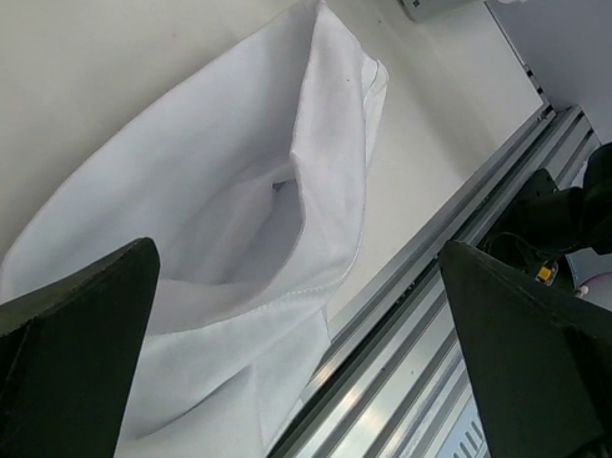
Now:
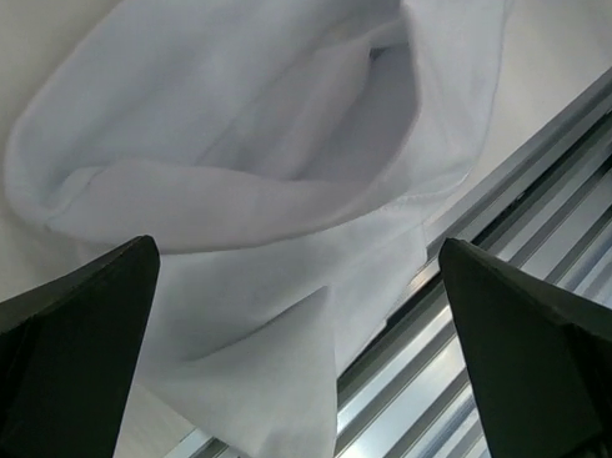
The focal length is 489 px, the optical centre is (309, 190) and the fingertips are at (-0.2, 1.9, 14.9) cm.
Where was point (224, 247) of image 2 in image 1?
[167, 333]
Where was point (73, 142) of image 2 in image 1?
[43, 266]
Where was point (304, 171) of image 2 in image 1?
[226, 277]
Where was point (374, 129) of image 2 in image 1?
[276, 240]
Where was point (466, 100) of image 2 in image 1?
[341, 216]
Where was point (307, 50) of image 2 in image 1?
[225, 186]
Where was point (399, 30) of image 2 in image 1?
[290, 170]
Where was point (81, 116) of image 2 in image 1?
[51, 245]
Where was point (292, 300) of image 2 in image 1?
[223, 378]
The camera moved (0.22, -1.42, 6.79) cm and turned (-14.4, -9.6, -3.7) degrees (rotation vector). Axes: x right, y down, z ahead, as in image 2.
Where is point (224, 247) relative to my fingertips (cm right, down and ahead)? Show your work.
Same point in image 1: (167, 333)
Lens distortion: small
Corrected for the turn = (167, 333) rotated by (14.4, 9.6, 3.7) degrees = (252, 197)
Shift in y = 197 - 247 = -50 px
Pixels from centre = 197 - 190 = 7 px
Depth = (focal length × move down - pixels from centre × move ahead) / shift = (489 × (-1.42) - 7 × 6.79) / (-50) = (-694.38 - 47.53) / (-50) = -741.91 / (-50) = 14.8 cm
Right of the camera = (x - centre x) × depth / focal length = (224 - 309) × 14.8 / 489 = -2.6 cm
Down from the camera = (y - centre y) × depth / focal length = (247 - 190) × 14.8 / 489 = 1.7 cm
Offset = (right, down, depth) - fingertips = (-2.6, 1.7, 14.8) - (-0.2, 1.9, 14.9) = (-2.4, -0.2, -0.1) cm
If I closed now, would that point be between the fingertips? maybe
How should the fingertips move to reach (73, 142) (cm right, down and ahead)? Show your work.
Same point in image 1: (43, 266)
Lens distortion: small
Corrected for the turn = (43, 266) rotated by (14.4, 9.6, 3.7) degrees = (142, 128)
Shift in x = 142 - 73 = 69 px
Pixels from centre = 142 - 309 = -167 px
Depth = (focal length × move right - pixels from centre × move ahead) / shift = (489 × 0.22 - (-167) × 6.79) / 69 = (107.58 - (-1133.93)) / 69 = 1241.51 / 69 = 18.0 cm
Right of the camera = (x - centre x) × depth / focal length = (73 - 309) × 18.0 / 489 = -8.7 cm
Down from the camera = (y - centre y) × depth / focal length = (142 - 190) × 18.0 / 489 = -1.8 cm
Offset = (right, down, depth) - fingertips = (-8.7, -1.8, 18.0) - (-0.2, 1.9, 14.9) = (-8.5, -3.7, 3.1) cm
If I closed now, would that point be between the fingertips? no
